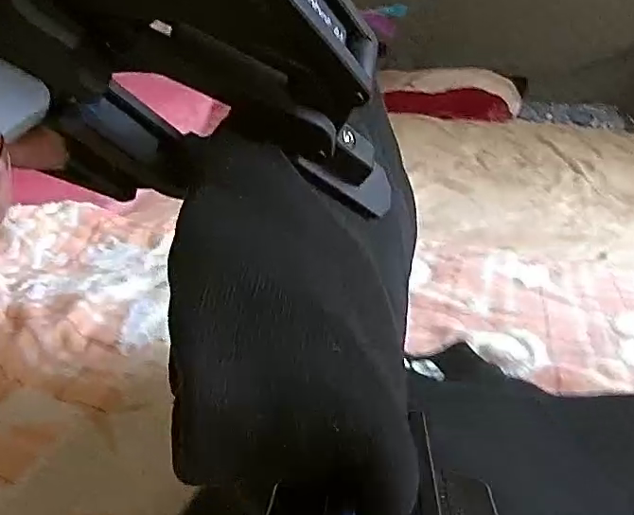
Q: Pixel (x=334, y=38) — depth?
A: 11.2 cm
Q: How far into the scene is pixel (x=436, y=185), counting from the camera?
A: 88.4 cm
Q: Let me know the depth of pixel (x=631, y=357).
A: 37.5 cm
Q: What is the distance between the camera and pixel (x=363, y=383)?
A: 10.0 cm
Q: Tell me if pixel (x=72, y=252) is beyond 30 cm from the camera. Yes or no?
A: Yes
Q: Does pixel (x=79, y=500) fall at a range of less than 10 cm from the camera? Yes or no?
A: No
